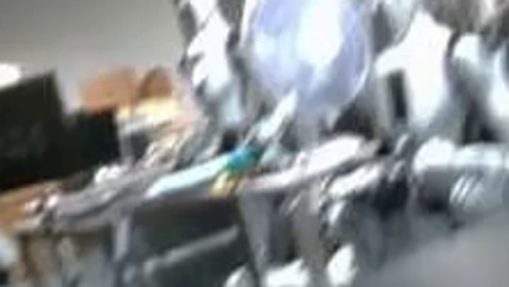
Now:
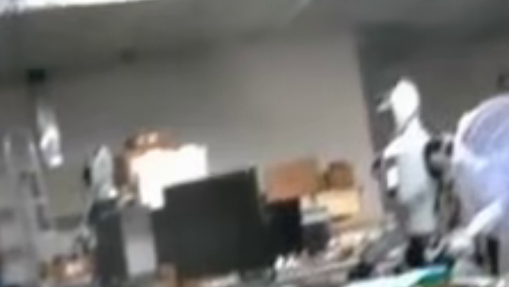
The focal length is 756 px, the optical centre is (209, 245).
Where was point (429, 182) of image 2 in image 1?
[234, 75]
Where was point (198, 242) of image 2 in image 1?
[6, 158]
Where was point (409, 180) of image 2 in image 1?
[214, 75]
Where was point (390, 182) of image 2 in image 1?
[197, 79]
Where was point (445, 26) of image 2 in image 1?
out of view
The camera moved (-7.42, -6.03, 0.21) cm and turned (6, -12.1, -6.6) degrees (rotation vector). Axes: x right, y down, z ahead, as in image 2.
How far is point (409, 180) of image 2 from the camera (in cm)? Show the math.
In image 1: (214, 75)
Lens distortion: small
Corrected for the turn = (214, 75) rotated by (-6, 12.1, 6.6) degrees = (390, 164)
Disparity in x = 390 − 409 = -19 px
Pixels from centre = 390 − 209 = 181 px
Depth = (focal length × move right − pixels from centre × move ahead) ÷ disparity = (756 × (-7.42) − 181 × 0.21) ÷ (-19) = (-5609.52 − 38.01) ÷ (-19) = -5647.53 ÷ (-19) = 297.2 cm
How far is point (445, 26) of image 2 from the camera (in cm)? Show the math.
In image 1: out of view, so can't triangulate
Estimated depth ≈ 664.4 cm
